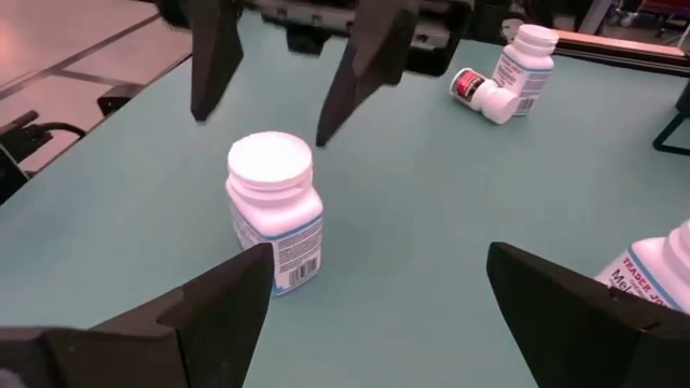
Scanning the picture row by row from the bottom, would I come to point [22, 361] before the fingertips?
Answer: Yes.
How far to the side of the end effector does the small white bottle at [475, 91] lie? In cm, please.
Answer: 12.4 centimeters to the right or so.
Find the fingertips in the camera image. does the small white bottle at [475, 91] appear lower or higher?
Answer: In the camera image, the small white bottle at [475, 91] appears higher than the fingertips.
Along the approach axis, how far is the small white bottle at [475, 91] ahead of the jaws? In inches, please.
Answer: Approx. 11.1 inches.
